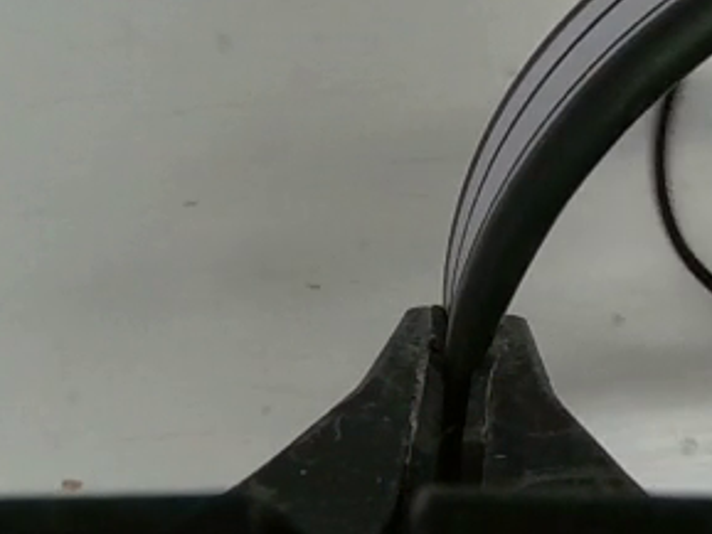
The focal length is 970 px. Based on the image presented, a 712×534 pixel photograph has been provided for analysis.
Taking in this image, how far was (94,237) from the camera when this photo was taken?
327mm

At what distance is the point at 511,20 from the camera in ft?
0.949

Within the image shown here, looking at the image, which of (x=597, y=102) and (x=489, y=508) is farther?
(x=597, y=102)

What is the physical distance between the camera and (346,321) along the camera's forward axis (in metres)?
0.310

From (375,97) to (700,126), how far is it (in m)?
0.100

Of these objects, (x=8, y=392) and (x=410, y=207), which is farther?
(x=8, y=392)

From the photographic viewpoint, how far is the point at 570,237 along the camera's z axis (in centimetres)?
29.2

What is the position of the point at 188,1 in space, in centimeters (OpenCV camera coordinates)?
(-5.2, -8.4, 31.2)

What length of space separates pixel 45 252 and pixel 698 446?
217 millimetres

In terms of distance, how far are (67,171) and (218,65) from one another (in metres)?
0.060

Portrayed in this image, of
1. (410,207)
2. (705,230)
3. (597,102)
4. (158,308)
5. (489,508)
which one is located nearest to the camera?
(489,508)

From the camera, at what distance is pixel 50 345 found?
0.334 metres

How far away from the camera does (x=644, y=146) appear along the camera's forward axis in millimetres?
284

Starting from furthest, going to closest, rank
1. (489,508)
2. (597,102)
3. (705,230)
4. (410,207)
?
(410,207) > (705,230) > (597,102) > (489,508)

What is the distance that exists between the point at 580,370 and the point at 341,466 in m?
0.219

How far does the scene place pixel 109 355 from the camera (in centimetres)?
33.0

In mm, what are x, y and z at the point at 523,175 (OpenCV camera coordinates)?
(20, -11, 113)

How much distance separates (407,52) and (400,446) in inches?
8.72

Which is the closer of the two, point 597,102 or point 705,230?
point 597,102

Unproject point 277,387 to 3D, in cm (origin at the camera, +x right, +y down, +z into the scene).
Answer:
(-2.4, 3.8, 31.8)

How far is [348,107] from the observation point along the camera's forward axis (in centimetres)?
30.3

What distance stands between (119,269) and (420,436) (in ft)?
0.806

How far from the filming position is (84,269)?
0.329 m
